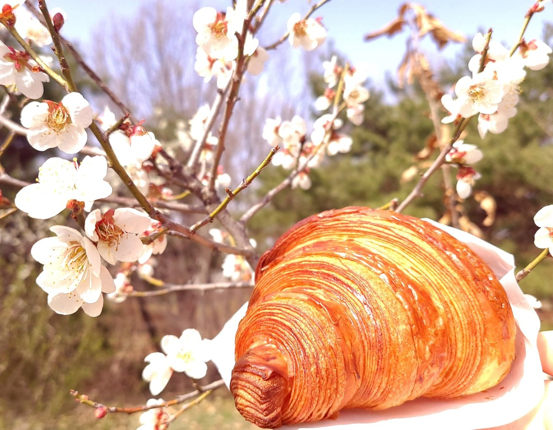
**Question:** Planning a pinch grasp on the croissant at (367, 320): how wide is it, in inches?
**Answer:** 4.2 in.

**Question:** I'd like to know the width of the croissant tip at (260, 387). (Unit: inches)
**Answer:** 1.2 in.

**Question:** What would a ruler say the white plum blossom at (64, 186) is, lengthwise, in inches?
**Answer:** 1.2 in.

**Question:** How far from the camera would you say the croissant at (367, 320) is, in inches?
**Answer:** 7.5 in.

**Question:** How much distance separates the camera from the white plum blossom at (64, 186), in inches?
**Answer:** 6.3 in.

**Question:** Between the white plum blossom at (64, 186) and the croissant tip at (260, 387), how far is it, in inches?
**Answer:** 3.8 in.

